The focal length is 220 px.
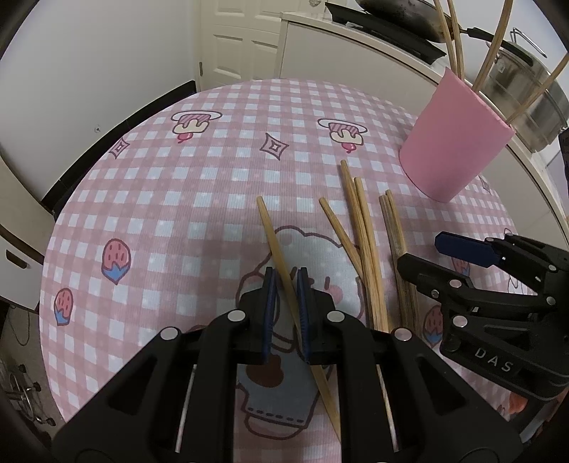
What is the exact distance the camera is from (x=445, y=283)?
9.1 cm

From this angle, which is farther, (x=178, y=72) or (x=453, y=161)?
(x=178, y=72)

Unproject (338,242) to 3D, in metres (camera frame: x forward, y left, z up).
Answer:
(0.144, -0.035, -0.015)

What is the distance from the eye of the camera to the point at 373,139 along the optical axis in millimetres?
208

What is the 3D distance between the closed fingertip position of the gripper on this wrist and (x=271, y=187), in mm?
66

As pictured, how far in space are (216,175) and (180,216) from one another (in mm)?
42

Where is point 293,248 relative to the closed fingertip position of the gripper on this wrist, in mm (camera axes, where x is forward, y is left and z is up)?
(7, -5, 17)

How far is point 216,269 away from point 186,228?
34 mm

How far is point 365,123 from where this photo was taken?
0.221 meters

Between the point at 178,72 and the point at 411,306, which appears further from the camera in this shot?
the point at 178,72

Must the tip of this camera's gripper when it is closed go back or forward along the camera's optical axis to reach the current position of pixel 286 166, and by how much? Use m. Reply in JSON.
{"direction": "forward", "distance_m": 0.040}

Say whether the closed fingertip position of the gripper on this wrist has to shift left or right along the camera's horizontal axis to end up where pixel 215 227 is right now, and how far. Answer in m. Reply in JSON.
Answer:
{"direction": "left", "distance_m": 0.045}

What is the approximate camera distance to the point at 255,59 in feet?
3.124

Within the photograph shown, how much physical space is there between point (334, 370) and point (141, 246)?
0.467 feet

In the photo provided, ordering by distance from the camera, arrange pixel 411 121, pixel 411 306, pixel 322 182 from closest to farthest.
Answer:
1. pixel 411 306
2. pixel 322 182
3. pixel 411 121

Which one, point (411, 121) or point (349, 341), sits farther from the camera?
point (411, 121)

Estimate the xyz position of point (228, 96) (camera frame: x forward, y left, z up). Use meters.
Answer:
(0.215, 0.065, 0.139)

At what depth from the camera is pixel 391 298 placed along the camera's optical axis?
0.128 m

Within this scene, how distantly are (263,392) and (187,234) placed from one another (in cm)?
10.7

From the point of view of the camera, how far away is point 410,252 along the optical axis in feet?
0.485

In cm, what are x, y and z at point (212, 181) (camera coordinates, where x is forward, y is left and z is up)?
(15.4, 5.4, 2.8)

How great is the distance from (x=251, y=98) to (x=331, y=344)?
9.46 inches

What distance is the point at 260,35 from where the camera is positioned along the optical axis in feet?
2.676

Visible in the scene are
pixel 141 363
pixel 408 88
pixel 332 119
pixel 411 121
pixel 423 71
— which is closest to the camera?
pixel 141 363

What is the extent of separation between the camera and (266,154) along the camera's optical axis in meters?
0.174

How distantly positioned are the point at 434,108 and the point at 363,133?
0.084m

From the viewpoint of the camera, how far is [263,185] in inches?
6.24
